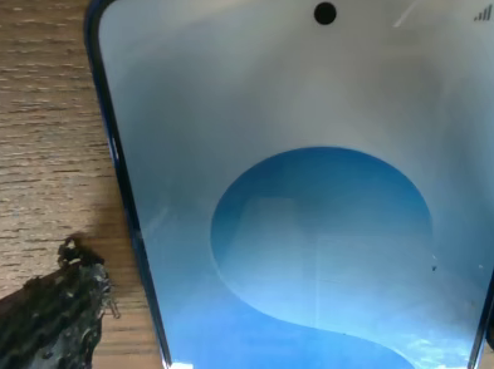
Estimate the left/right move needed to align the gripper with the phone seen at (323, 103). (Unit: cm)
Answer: Right 0.5 cm.
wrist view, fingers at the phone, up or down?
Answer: Up.
